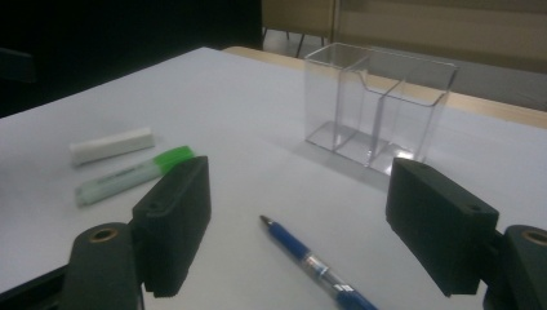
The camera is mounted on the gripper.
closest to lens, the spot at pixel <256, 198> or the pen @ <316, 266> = pen @ <316, 266>
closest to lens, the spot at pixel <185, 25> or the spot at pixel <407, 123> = spot at pixel <407, 123>
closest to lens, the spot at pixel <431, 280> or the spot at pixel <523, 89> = spot at pixel <431, 280>
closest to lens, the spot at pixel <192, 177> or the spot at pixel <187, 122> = spot at pixel <192, 177>
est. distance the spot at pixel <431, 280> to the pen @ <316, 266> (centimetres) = 8.2
